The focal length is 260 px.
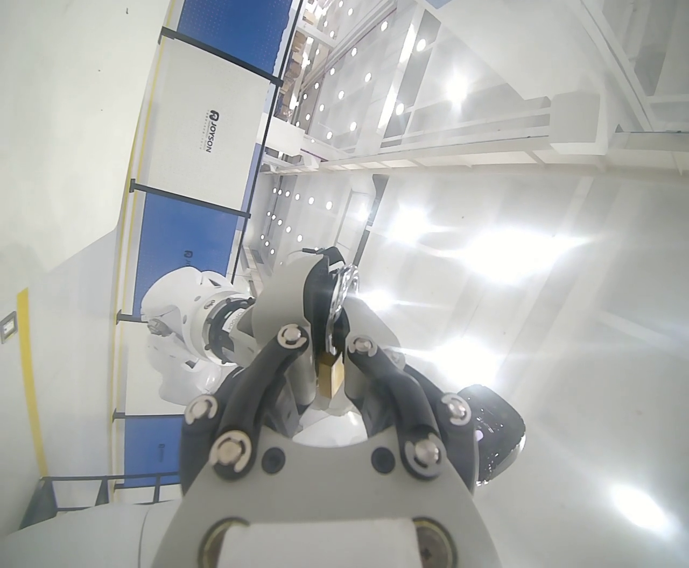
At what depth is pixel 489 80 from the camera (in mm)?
4709

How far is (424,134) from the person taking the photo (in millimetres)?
6135

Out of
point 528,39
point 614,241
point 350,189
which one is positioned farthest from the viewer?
point 350,189

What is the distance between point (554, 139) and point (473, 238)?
2085 mm

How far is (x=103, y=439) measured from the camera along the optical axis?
3.018 metres

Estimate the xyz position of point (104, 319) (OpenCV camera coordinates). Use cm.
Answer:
(-241.1, 37.6, 257.7)

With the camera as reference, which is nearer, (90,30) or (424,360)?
(90,30)

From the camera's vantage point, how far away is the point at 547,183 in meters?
4.685

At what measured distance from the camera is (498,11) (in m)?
2.647

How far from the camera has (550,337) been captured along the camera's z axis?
4048 mm

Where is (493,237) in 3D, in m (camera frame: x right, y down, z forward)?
(3.194, -0.930, 5.080)

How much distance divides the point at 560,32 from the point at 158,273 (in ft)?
18.112

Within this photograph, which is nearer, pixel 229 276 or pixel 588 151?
pixel 229 276

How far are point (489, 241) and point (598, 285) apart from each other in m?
1.903

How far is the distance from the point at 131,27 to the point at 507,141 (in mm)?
6128

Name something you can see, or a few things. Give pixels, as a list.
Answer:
- silver key (335, 306)
- padlock (330, 378)

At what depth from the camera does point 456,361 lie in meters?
5.019

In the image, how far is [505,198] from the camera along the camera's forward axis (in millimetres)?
5083
